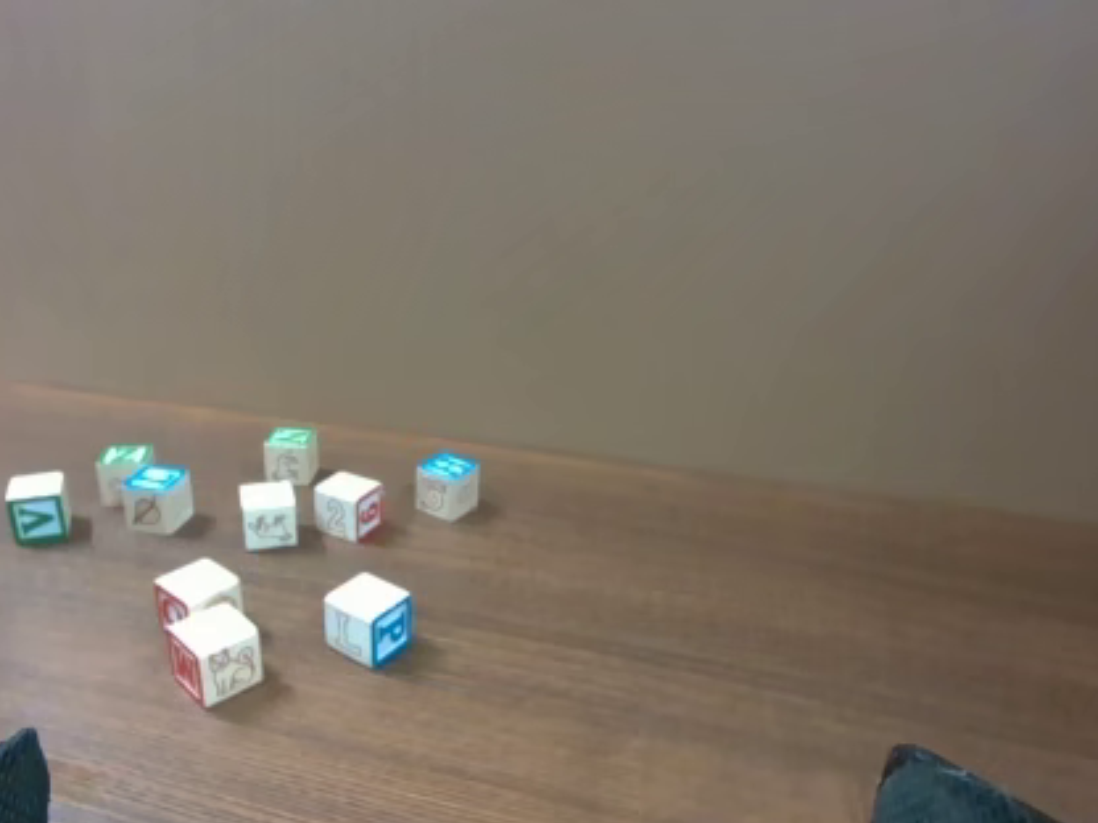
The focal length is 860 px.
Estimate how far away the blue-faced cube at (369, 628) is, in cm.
41.1
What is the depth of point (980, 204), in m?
0.512
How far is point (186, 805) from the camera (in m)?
0.329
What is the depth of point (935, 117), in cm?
49.9
